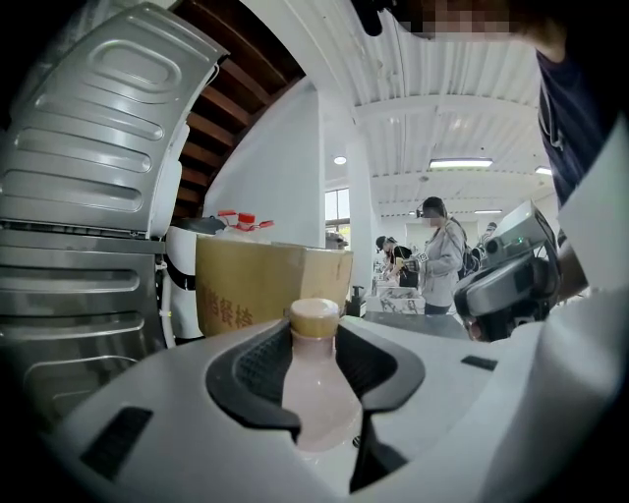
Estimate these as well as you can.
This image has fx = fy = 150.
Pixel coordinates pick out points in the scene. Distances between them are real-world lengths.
(1) The point at <269, 372> and the point at <372, 140>: distance? Reply in plain English.
Solution: A string stretched from the point at <269, 372> to the point at <372, 140> would measure 2.78 meters.
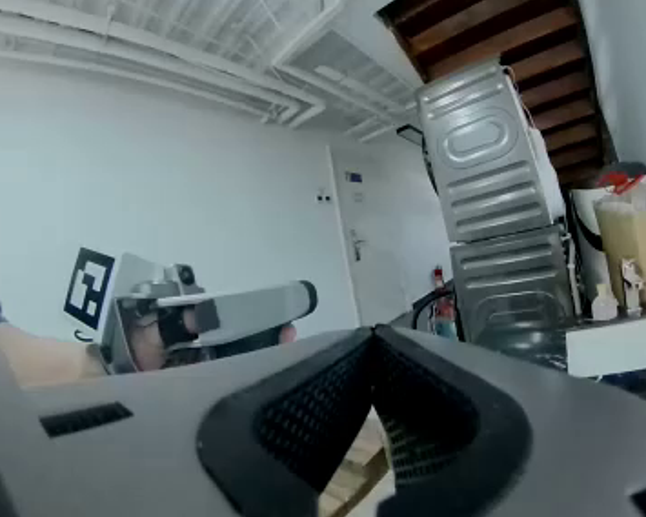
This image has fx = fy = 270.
(2) The point at <281, 161> and the point at <526, 84>: distance? Reply in plain English.
Solution: A string stretched from the point at <281, 161> to the point at <526, 84> would measure 2.21 meters.
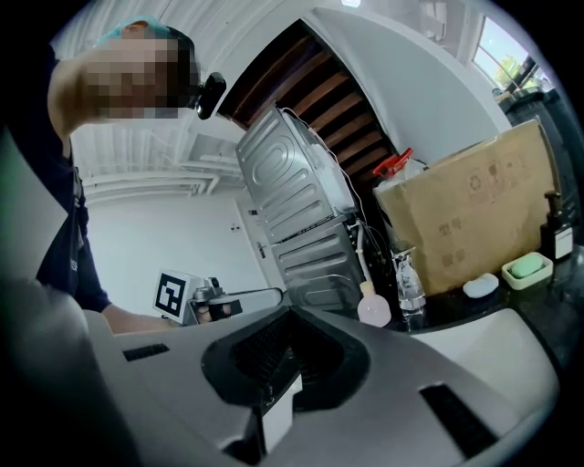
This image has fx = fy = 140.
(3) The point at <402, 147> and the point at <230, 191>: distance? Reply in plain English.
Solution: A string stretched from the point at <402, 147> to the point at <230, 191> would measure 2.88 meters.
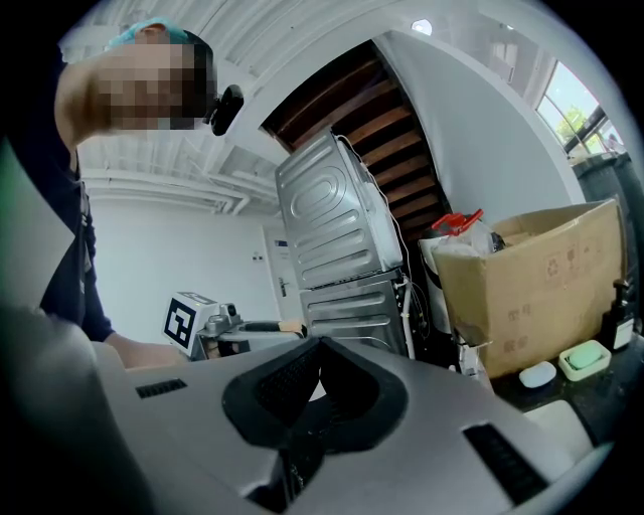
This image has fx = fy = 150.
(4) The point at <256, 264> and the point at <266, 308>: distance? Reply in plain English.
Solution: A string stretched from the point at <256, 264> to the point at <266, 308> would measure 0.68 meters.
